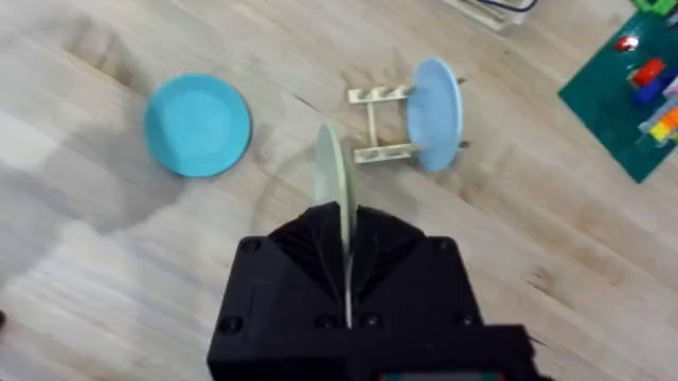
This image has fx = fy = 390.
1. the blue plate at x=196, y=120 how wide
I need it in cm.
Approx. 11.5 centimeters.
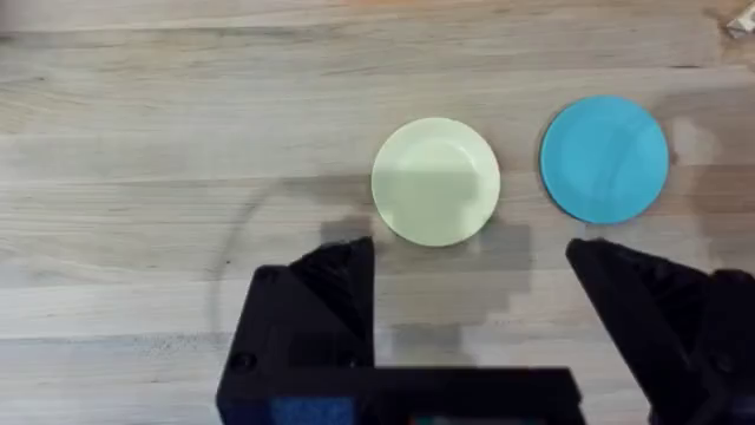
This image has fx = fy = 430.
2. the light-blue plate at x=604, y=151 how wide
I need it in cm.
Approx. 11.5 centimeters.
